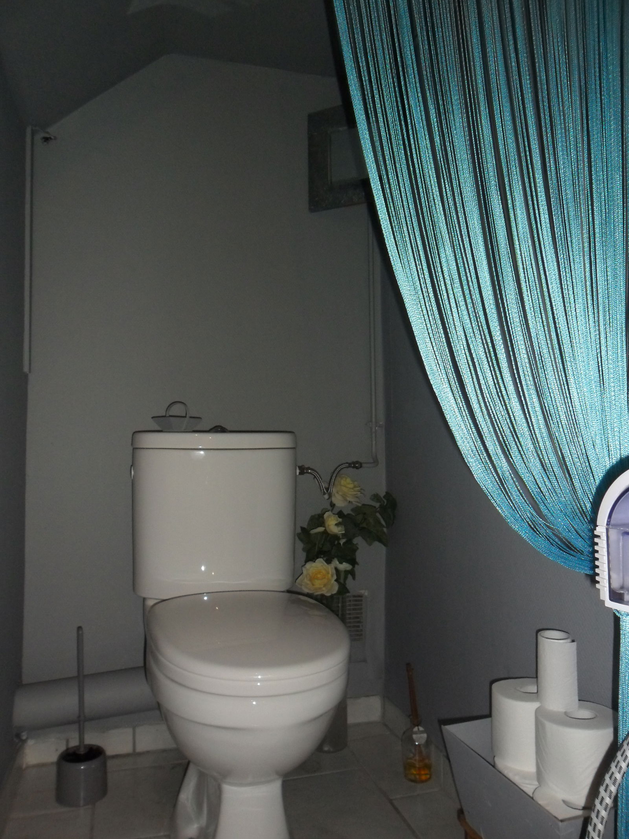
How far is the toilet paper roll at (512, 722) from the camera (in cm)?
101.4
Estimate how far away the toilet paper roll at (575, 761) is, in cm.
91.3
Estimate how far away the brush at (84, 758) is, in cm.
144.4
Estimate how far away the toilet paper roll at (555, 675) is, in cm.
95.3
